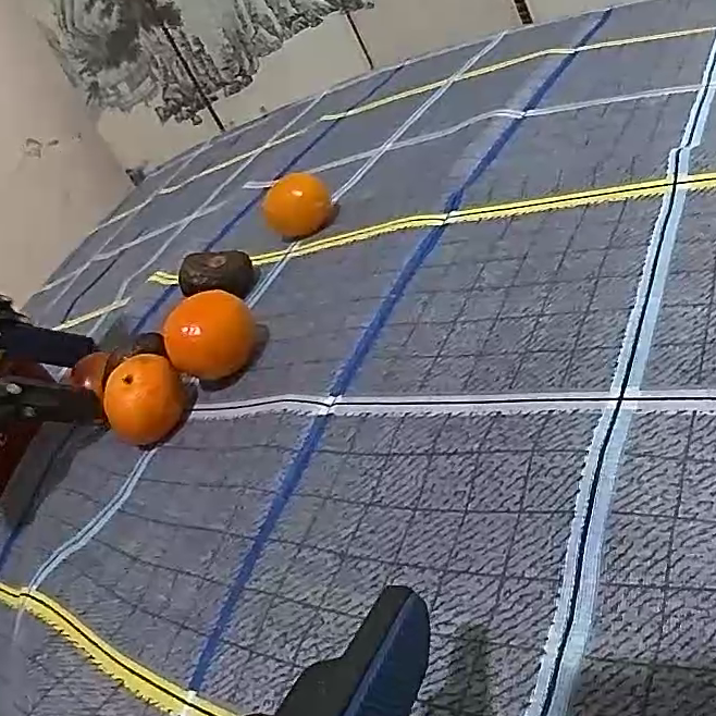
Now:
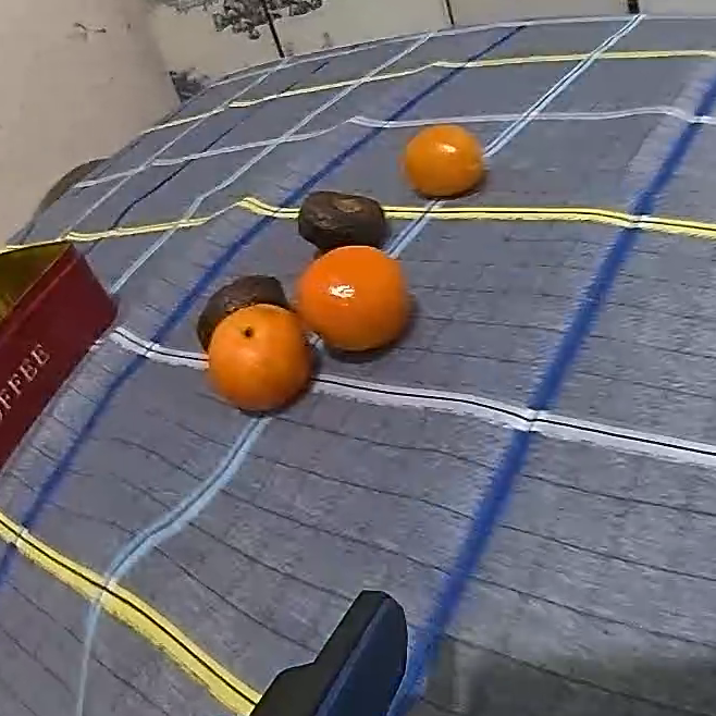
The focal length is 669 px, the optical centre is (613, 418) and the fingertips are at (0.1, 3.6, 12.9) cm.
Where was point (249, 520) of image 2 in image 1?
[135, 529]
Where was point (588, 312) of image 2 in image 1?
[388, 306]
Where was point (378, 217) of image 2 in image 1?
[245, 266]
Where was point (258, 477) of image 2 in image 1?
[144, 495]
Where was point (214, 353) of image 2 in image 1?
[107, 402]
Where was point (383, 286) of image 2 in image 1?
[224, 320]
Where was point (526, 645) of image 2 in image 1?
[295, 586]
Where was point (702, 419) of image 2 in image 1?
[462, 374]
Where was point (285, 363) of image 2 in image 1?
[156, 399]
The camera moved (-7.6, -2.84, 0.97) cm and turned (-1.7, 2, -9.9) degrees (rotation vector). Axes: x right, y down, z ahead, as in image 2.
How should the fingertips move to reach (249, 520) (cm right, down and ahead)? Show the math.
Match in image 1: (135, 529)
Lens distortion: too large to triangulate
Depth ≈ 18.5 cm
Right of the camera ≈ -11.4 cm
Down from the camera ≈ 3.2 cm
Offset = (right, down, depth) − fingertips = (-11.4, 3.2, 18.5) − (0.1, 3.6, 12.9) = (-11.5, -0.4, 5.6) cm
Between the fingers? no
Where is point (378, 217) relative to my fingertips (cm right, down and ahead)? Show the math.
Match in image 1: (245, 266)
Lens distortion: too large to triangulate
Depth ≈ 27.4 cm
Right of the camera ≈ -10.4 cm
Down from the camera ≈ -9.0 cm
Offset = (right, down, depth) − fingertips = (-10.4, -9.0, 27.4) − (0.1, 3.6, 12.9) = (-10.5, -12.6, 14.5) cm
Between the fingers? no
